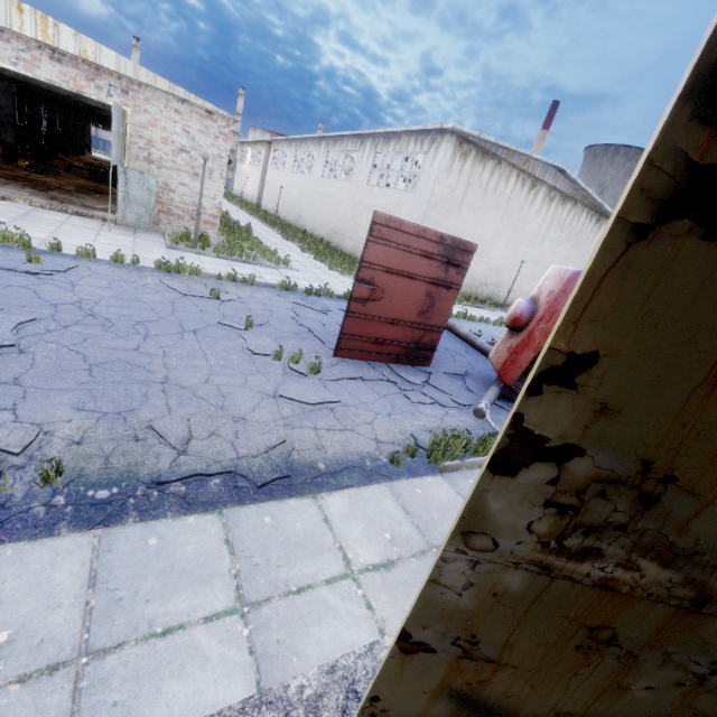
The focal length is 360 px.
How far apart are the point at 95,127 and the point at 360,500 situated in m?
95.6

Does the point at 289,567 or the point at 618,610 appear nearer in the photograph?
the point at 618,610

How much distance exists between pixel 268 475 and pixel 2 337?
168 inches

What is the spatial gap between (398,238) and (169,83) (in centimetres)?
1211

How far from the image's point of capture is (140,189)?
13117 millimetres

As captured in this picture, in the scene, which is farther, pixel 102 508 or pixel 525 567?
pixel 102 508

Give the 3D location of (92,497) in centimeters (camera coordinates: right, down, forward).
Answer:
(-242, 127, 326)

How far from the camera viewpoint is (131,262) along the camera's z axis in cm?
982

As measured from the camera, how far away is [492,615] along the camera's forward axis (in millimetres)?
1460

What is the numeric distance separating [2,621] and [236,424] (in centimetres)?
274

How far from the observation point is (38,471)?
335cm

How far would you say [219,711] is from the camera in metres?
2.21

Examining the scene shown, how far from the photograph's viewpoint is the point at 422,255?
296 inches

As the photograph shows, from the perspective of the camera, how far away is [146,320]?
6.93m

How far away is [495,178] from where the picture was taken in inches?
791

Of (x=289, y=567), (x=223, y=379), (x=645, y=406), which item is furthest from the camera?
(x=223, y=379)

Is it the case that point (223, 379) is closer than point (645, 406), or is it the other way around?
point (645, 406)

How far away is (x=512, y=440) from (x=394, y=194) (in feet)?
73.9

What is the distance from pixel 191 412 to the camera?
15.7ft

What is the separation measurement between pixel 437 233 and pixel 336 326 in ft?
12.5

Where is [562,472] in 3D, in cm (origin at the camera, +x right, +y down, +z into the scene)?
(68, 38, 120)

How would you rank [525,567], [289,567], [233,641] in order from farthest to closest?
[289,567], [233,641], [525,567]

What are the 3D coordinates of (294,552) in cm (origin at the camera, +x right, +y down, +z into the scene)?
(-60, 181, 334)
